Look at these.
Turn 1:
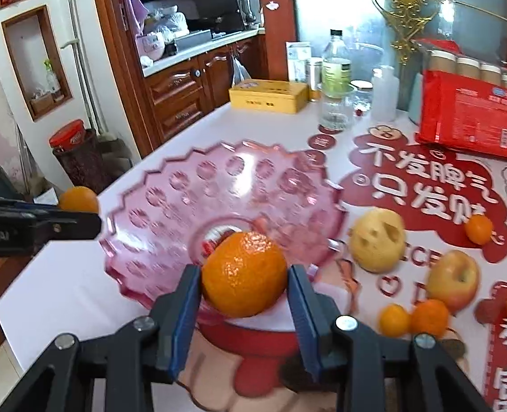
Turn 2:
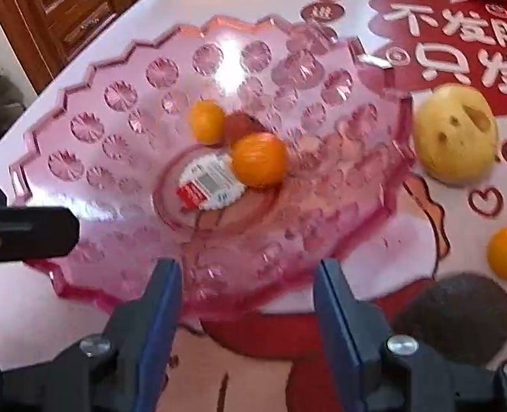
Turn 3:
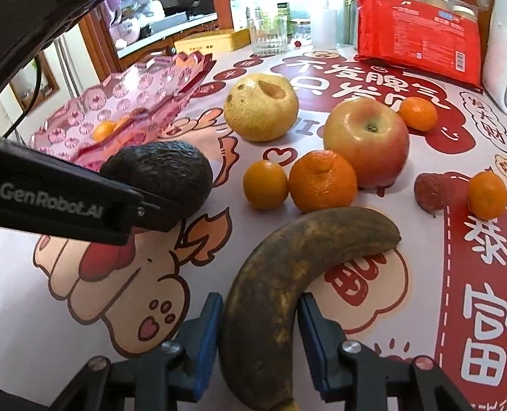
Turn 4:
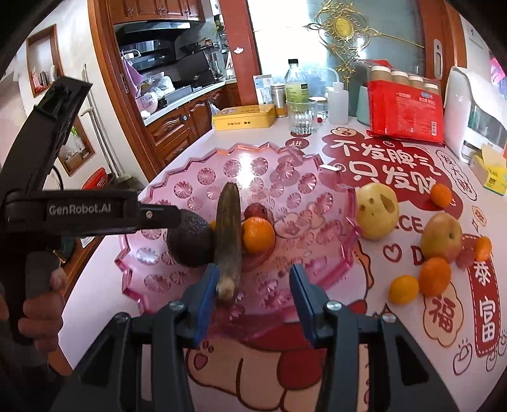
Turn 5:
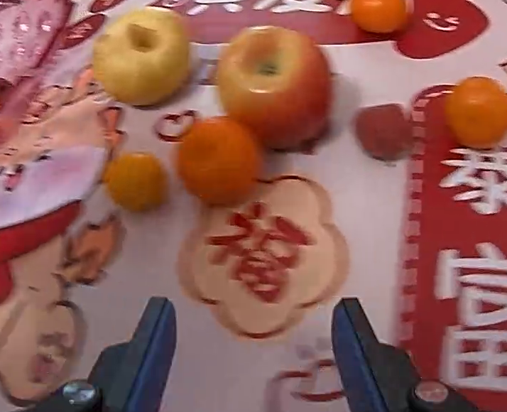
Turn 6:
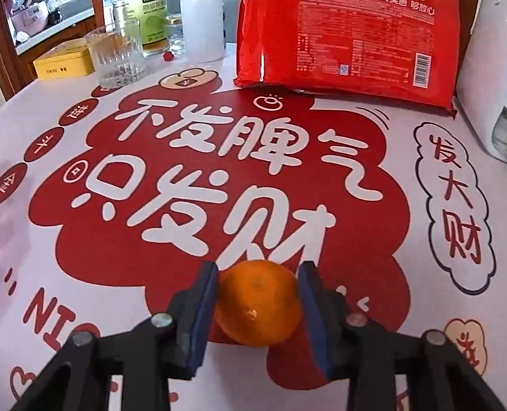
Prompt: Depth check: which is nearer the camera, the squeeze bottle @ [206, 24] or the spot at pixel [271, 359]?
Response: I'd say the spot at pixel [271, 359].

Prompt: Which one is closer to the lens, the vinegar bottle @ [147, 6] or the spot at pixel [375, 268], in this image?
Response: That would be the spot at pixel [375, 268].

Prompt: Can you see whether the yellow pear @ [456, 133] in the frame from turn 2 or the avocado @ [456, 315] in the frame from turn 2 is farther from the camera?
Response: The yellow pear is further away.

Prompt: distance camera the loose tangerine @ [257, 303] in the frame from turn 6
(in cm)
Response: Its depth is about 11.7 cm.

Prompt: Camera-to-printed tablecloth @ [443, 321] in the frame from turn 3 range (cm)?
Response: I'd estimate 10.6 cm.

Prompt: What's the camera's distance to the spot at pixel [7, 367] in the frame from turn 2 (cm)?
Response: Somewhere near 23.1 cm.

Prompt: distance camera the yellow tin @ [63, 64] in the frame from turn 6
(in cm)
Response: About 35.7 cm.

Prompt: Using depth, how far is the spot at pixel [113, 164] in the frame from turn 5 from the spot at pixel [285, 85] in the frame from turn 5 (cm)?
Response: About 10.4 cm apart.

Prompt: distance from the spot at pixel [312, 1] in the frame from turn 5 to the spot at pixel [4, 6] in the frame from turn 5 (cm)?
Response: About 30.9 cm, straight-line.

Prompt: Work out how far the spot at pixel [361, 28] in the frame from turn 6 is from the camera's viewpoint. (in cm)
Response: Looks like 22.6 cm.

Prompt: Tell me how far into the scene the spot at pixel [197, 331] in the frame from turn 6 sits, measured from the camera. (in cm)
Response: The depth is 7.5 cm.

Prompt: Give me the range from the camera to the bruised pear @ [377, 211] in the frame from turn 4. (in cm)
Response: Roughly 18.2 cm.

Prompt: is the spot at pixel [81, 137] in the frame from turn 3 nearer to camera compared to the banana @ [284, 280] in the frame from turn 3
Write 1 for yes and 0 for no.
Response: 0

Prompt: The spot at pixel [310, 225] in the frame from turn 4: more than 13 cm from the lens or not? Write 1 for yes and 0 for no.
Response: 1

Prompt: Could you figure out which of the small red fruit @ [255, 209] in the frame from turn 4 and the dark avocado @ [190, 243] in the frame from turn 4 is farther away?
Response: The small red fruit is farther.

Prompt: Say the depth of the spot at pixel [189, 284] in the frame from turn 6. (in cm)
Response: The depth is 15.7 cm.

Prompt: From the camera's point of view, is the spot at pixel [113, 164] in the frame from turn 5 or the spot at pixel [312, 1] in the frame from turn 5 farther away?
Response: The spot at pixel [312, 1] in the frame from turn 5 is further away.

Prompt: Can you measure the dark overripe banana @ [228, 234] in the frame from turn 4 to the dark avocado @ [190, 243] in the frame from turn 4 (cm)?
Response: approx 4.1 cm

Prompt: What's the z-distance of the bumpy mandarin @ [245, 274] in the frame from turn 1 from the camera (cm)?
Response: 10.7 cm, roughly.

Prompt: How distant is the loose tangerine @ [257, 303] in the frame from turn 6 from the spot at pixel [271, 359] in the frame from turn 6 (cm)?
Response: Roughly 4.1 cm.

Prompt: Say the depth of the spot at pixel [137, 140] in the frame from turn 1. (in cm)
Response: 129.1 cm or so.

